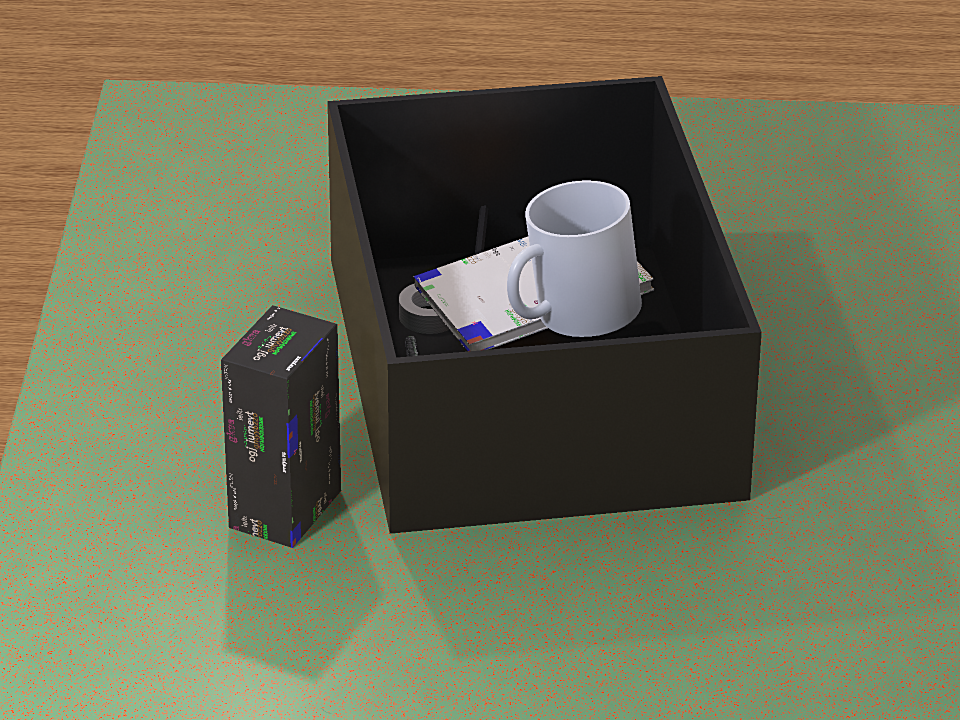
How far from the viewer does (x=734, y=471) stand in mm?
2740

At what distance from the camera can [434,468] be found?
2.69m

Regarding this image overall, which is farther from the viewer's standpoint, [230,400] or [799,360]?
[799,360]

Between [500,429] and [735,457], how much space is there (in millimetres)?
201

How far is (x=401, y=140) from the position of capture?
116.89 inches

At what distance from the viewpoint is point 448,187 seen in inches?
118.34

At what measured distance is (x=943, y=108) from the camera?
10.713 ft

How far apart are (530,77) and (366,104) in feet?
5.40

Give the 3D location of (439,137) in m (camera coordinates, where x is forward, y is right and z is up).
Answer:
(2.973, -0.036, 0.198)

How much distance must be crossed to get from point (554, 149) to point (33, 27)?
183.1 cm

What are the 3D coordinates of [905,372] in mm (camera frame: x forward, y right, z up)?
(2908, 370, -11)

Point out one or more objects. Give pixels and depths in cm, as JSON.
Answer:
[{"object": "box", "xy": [282, 425], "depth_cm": 263.5}]

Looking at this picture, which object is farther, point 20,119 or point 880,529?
point 20,119

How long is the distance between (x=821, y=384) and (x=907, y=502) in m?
0.17

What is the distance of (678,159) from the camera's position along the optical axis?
2899 mm

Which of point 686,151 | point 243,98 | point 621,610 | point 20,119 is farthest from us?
point 20,119

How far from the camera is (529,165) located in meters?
3.01

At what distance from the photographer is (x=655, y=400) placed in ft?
8.81
